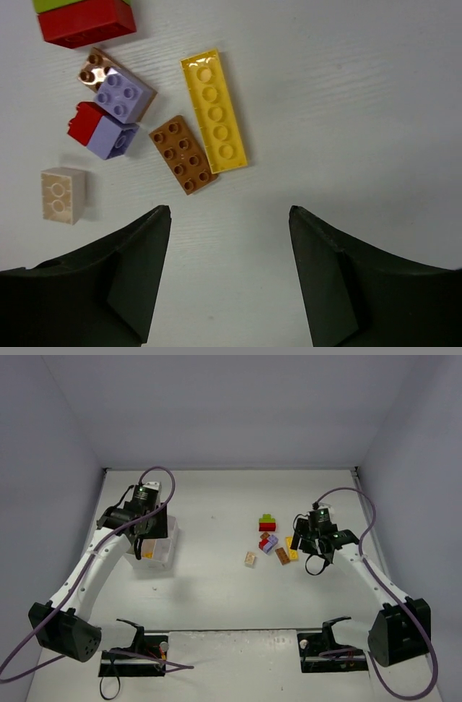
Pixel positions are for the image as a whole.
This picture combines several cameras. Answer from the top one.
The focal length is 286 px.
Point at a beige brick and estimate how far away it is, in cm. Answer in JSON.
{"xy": [61, 194], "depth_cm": 25.5}
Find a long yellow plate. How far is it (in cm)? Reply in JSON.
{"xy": [213, 110], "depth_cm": 23.1}
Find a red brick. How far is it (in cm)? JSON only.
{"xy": [86, 22], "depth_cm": 20.7}
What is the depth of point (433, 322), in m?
0.048
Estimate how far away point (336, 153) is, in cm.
23.2
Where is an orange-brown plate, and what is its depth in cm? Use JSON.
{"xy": [182, 154], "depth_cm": 24.3}
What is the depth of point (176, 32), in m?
0.229
